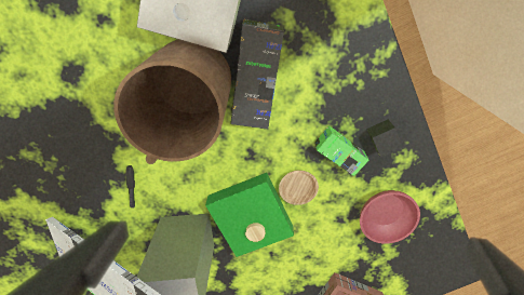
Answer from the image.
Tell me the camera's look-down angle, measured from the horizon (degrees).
65
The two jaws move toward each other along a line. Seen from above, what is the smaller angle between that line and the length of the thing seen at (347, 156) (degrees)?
36
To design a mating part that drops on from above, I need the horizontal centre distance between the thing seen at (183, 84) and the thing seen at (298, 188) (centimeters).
18.8
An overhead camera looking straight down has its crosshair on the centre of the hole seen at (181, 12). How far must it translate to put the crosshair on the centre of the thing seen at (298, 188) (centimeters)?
24.8
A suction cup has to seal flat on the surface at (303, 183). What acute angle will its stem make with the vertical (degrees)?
0
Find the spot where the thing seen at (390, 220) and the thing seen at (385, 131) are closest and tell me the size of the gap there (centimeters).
5.4
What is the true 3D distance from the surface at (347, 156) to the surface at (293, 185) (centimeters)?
8.6
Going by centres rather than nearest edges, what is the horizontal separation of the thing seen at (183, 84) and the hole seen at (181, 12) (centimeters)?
7.8
